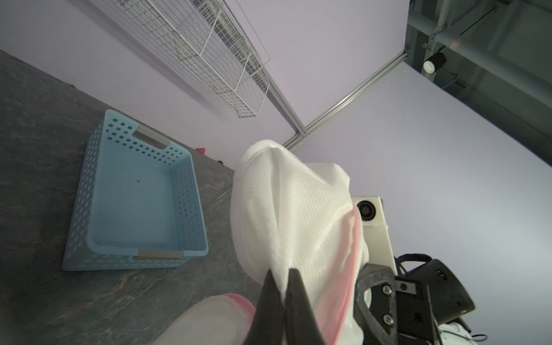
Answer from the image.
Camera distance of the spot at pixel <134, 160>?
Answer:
The spot at pixel <134, 160> sits 48.3 cm from the camera.
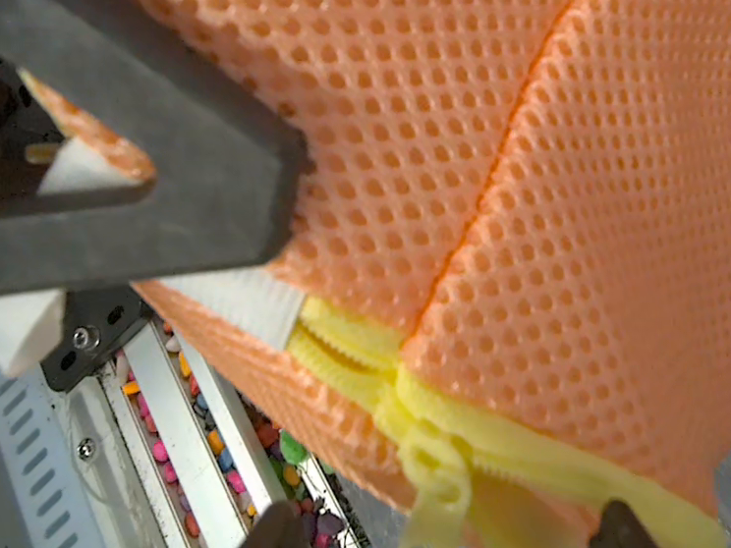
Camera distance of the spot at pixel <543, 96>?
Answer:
The spot at pixel <543, 96> sits 8.9 cm from the camera.
